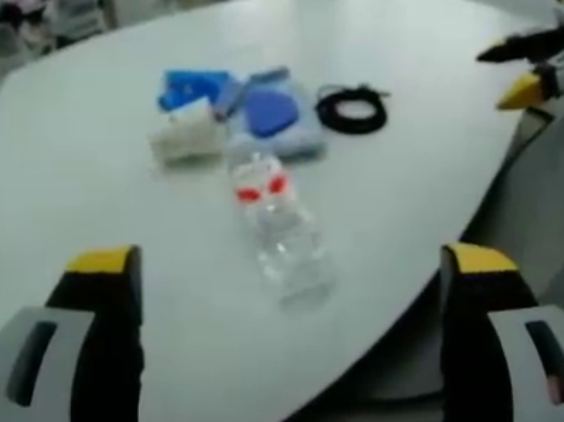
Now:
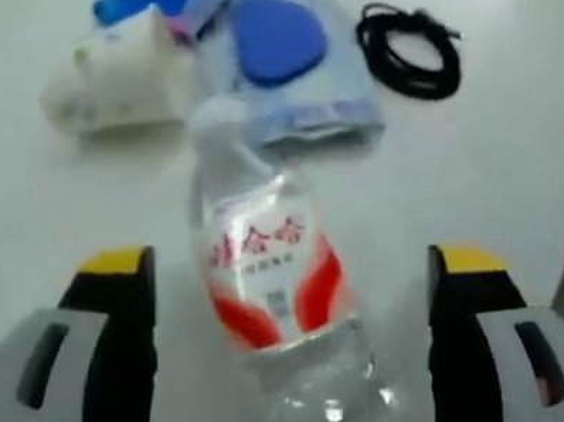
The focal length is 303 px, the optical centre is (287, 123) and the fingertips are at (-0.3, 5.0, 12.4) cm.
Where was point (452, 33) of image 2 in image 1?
[384, 94]
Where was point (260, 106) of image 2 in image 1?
[261, 145]
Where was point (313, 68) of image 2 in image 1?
[289, 125]
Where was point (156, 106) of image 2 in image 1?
[209, 146]
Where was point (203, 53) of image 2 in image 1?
[231, 123]
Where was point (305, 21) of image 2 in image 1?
[286, 102]
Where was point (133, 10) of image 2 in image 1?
[186, 101]
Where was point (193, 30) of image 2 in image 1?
[224, 112]
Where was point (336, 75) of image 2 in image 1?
[302, 127]
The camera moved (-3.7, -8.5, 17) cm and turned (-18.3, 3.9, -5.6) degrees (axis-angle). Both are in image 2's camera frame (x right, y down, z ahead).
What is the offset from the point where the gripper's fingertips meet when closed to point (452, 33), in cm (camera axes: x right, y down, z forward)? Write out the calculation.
Match in image 1: (384, 94)
Lens distortion: too large to triangulate
Depth ≈ 26.4 cm
Right of the camera ≈ 16.7 cm
Down from the camera ≈ -9.2 cm
From the fingertips = (right, down, depth) − fingertips = (16.7, -9.2, 26.4) − (-0.3, 5.0, 12.4) = (17.0, -14.2, 14.0) cm
Between the fingers? no
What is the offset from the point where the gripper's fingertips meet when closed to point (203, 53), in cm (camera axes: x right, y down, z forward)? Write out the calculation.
Match in image 1: (231, 123)
Lens distortion: too large to triangulate
Depth ≈ 21.7 cm
Right of the camera ≈ -6.3 cm
Down from the camera ≈ -5.3 cm
From the fingertips = (right, down, depth) − fingertips = (-6.3, -5.3, 21.7) − (-0.3, 5.0, 12.4) = (-6.0, -10.3, 9.3) cm
Between the fingers? no
